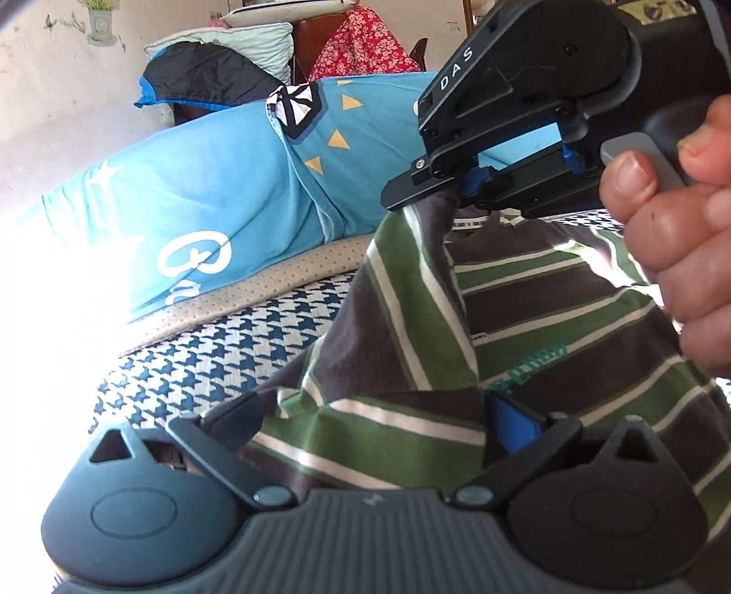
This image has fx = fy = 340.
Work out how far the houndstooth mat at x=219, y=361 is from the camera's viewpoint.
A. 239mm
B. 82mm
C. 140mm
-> A.
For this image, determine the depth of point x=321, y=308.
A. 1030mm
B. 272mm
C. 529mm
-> B.
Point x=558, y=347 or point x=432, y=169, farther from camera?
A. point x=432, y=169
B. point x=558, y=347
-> B.
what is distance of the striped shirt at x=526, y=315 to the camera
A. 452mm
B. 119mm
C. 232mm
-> C.
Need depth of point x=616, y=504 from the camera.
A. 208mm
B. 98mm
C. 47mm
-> C.
